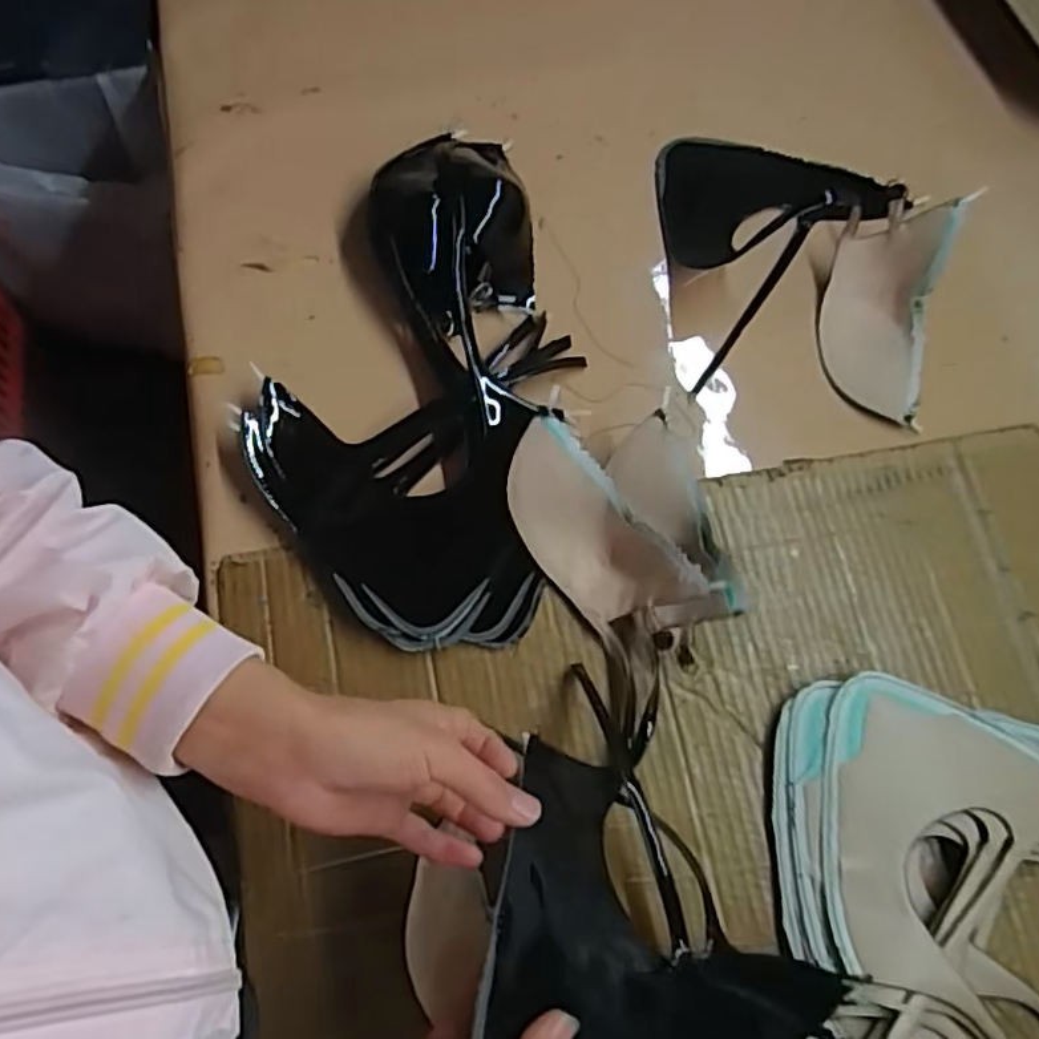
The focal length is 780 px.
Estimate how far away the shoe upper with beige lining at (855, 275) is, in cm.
57.8
